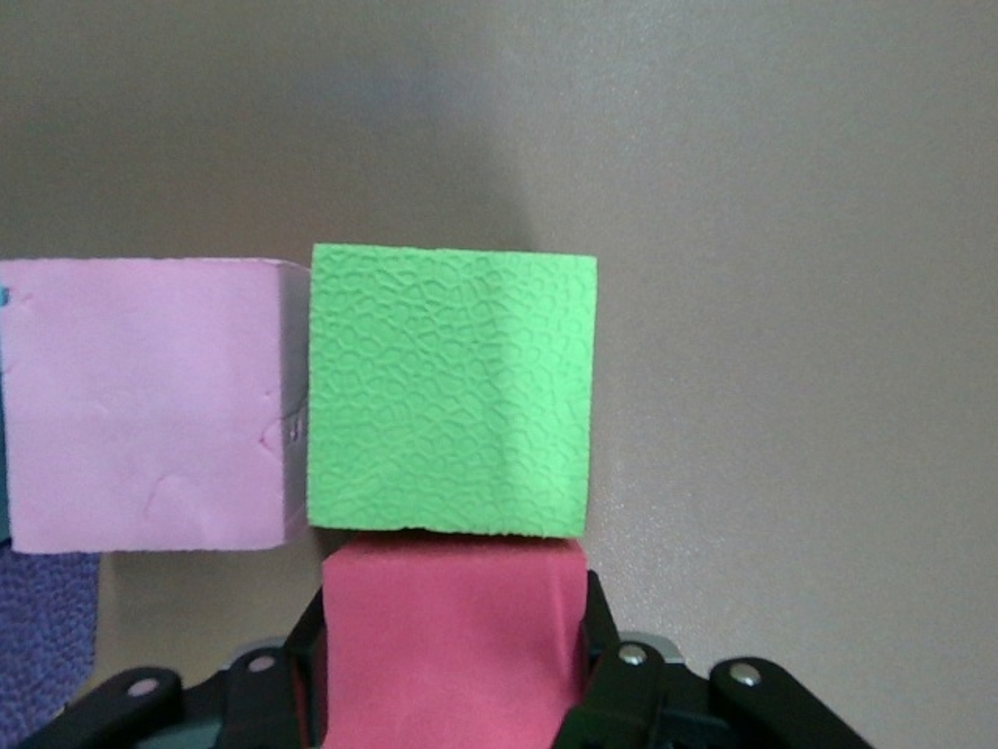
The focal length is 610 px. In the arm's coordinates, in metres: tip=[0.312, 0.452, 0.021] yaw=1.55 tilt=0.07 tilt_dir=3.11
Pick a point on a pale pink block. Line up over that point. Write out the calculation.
Pale pink block: pixel (158, 373)
Going straight down, the gripper lands at: (462, 596)
Offset right in the picture ≈ -0.062 m
Offset up in the picture ≈ 0.063 m
Picture right, in the arm's axes = (cos(yaw), sin(yaw)) = (cos(1.55), sin(1.55)) = (0.021, 1.000)
Picture up, in the arm's axes = (-sin(yaw), cos(yaw)) = (-1.000, 0.021)
Move = offset right × picture right + offset up × picture up = -0.062 × (0.021, 1.000) + 0.063 × (-1.000, 0.021) = (-0.064, -0.061) m
Goal = tip + move = (0.312, 0.452) + (-0.064, -0.061) = (0.248, 0.391) m
Length of the move = √((-0.064)² + (-0.061)²) = 0.088 m
Lined up to begin with (within 0.02 m)? 0.088 ≥ 0.02, so no
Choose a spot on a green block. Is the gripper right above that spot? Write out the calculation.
Green block: pixel (452, 354)
Going straight down, the gripper lands at: (462, 596)
Offset right in the picture ≈ 0.001 m
Offset up in the picture ≈ 0.066 m
Picture right, in the arm's axes = (cos(yaw), sin(yaw)) = (cos(1.55), sin(1.55)) = (0.021, 1.000)
Picture up, in the arm's axes = (-sin(yaw), cos(yaw)) = (-1.000, 0.021)
Move = offset right × picture right + offset up × picture up = 0.001 × (0.021, 1.000) + 0.066 × (-1.000, 0.021) = (-0.066, 0.002) m
Goal = tip + move = (0.312, 0.452) + (-0.066, 0.002) = (0.246, 0.454) m
Length of the move = √((-0.066)² + 0.002²) = 0.066 m
Lined up (within 0.02 m)? 0.066 ≥ 0.02, so no
